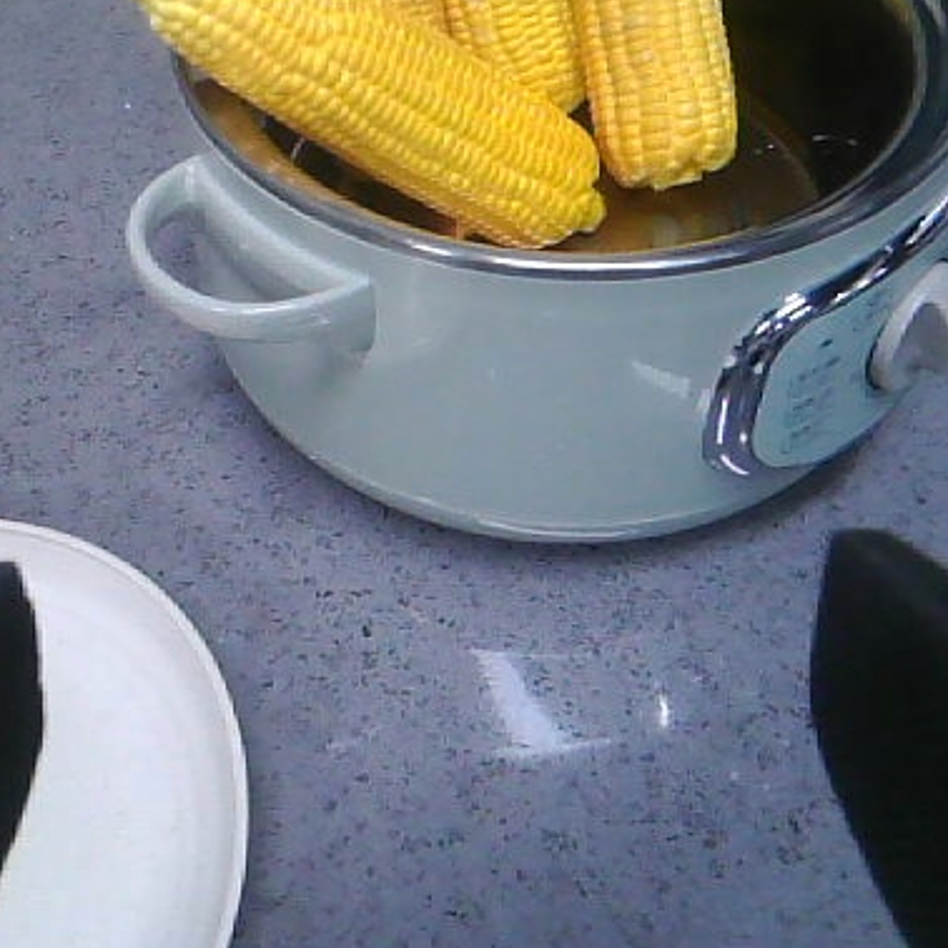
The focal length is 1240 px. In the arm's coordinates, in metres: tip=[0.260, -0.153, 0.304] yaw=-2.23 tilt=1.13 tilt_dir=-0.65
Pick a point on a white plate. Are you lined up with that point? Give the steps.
White plate: at (126, 863)
Going straight down, the gripper lands: below the picture
Offset right in the picture ≈ -0.078 m
Offset up in the picture ≈ 0.057 m
Picture right, in the arm's axes = (cos(yaw), sin(yaw)) = (cos(-2.23), sin(-2.23)) = (-0.612, -0.790)
Picture up, in the arm's axes = (-sin(yaw), cos(yaw)) = (0.790, -0.612)
Move = offset right · picture right + offset up · picture up = -0.078 · (-0.612, -0.790) + 0.057 · (0.790, -0.612) = (0.093, 0.027) m
Goal = tip + move = (0.260, -0.153) + (0.093, 0.027) = (0.353, -0.126) m
Length of the move = √(0.093² + 0.027²) = 0.097 m
Lined up (within 0.02 m)? 0.097 ≥ 0.02, so no
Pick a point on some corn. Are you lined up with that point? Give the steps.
Corn: at (369, 81)
Going straight down, the gripper lands: below the picture
Offset right in the picture ≈ -0.014 m
Offset up in the picture ≈ 0.222 m
Picture right, in the arm's axes = (cos(yaw), sin(yaw)) = (cos(-2.23), sin(-2.23)) = (-0.612, -0.790)
Picture up, in the arm's axes = (-sin(yaw), cos(yaw)) = (0.790, -0.612)
Move = offset right · picture right + offset up · picture up = -0.014 · (-0.612, -0.790) + 0.222 · (0.790, -0.612) = (0.184, -0.125) m
Goal = tip + move = (0.260, -0.153) + (0.184, -0.125) = (0.444, -0.278) m
Length of the move = √(0.184² + (-0.125)²) = 0.222 m
Lined up (within 0.02 m)? 0.222 ≥ 0.02, so no
